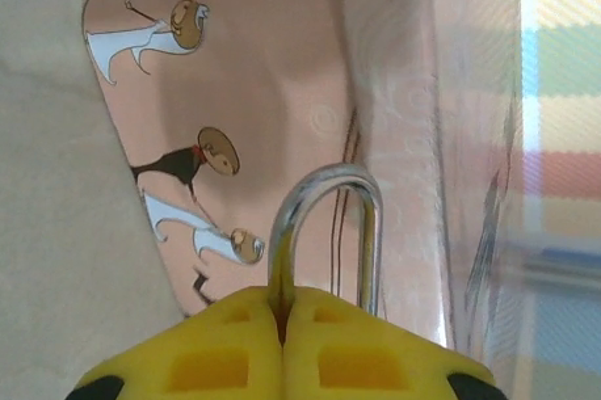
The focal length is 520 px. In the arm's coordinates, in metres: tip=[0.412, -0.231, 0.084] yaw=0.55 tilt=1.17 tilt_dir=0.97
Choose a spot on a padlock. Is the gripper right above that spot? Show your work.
Padlock: at (327, 176)
Spot straight below the gripper: (38, 270)
Error right in the image ≈ -0.001 m
Error up in the image ≈ 0.027 m
Image right, in the arm's axes = (cos(yaw), sin(yaw)) = (cos(0.55), sin(0.55)) = (0.853, 0.523)
Image up, in the arm's axes = (-sin(yaw), cos(yaw)) = (-0.523, 0.853)
Move = error right × image right + error up × image up = -0.001 × (0.853, 0.523) + 0.027 × (-0.523, 0.853) = (-0.015, 0.023) m
New position = tip + move = (0.412, -0.231) + (-0.015, 0.023) = (0.397, -0.208) m
Length of the move = √((-0.015)² + 0.023²) = 0.027 m
Lined up (within 0.02 m)? 0.027 ≥ 0.02, so no
